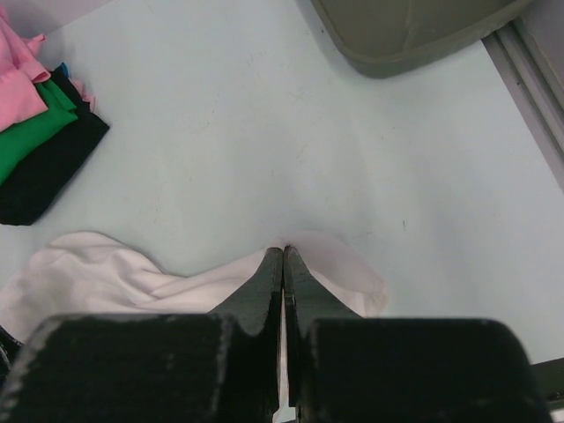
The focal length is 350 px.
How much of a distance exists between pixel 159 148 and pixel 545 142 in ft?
1.599

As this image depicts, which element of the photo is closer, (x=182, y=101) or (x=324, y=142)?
(x=324, y=142)

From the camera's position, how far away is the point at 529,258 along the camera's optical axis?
0.355 m

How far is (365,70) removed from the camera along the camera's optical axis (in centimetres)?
42.9

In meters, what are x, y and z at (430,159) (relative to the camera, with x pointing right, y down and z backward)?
(0.169, -0.064, -0.401)

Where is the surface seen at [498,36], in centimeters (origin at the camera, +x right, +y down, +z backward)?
(26.1, -21.8, -41.9)

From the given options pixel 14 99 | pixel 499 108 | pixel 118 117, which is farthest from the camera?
pixel 118 117

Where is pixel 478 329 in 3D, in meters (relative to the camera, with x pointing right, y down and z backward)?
(0.019, 0.011, -0.034)

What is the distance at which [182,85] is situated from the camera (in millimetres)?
513

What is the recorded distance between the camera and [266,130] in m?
0.463

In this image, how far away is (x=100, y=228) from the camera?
502 mm

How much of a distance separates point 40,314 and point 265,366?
1.912ft

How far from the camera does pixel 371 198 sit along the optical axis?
1.342 ft

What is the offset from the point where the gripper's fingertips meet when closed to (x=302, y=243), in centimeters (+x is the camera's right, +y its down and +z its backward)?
(2.1, 2.0, -27.0)

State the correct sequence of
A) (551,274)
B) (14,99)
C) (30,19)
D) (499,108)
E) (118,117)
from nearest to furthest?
(551,274) → (499,108) → (14,99) → (118,117) → (30,19)

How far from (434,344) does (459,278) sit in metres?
0.382

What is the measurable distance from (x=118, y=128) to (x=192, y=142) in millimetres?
136

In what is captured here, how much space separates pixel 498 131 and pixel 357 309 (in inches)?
10.11

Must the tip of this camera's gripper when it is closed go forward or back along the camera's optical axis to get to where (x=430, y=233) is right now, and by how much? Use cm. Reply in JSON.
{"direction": "forward", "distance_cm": 23.5}

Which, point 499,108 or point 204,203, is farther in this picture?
point 204,203

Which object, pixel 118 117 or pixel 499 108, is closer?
pixel 499 108

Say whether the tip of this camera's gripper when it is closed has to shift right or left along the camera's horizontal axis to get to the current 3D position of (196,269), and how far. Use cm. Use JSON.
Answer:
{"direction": "left", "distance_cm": 11.5}

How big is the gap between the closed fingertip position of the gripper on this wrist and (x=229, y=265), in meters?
0.300

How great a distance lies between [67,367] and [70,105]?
0.579 meters

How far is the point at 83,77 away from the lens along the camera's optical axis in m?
0.569

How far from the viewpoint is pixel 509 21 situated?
1.381 ft

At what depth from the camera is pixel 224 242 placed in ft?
1.464
